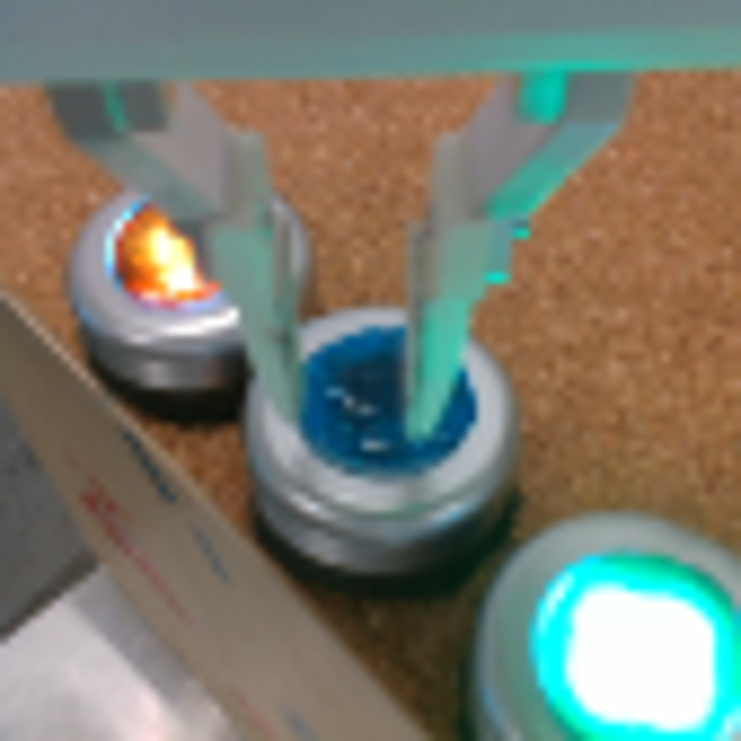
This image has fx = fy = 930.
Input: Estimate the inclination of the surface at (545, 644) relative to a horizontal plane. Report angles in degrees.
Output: 10
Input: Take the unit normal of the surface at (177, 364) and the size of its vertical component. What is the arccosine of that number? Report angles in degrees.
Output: 84
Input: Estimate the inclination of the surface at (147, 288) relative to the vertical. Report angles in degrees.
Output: 62
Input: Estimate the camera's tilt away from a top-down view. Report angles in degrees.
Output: 36
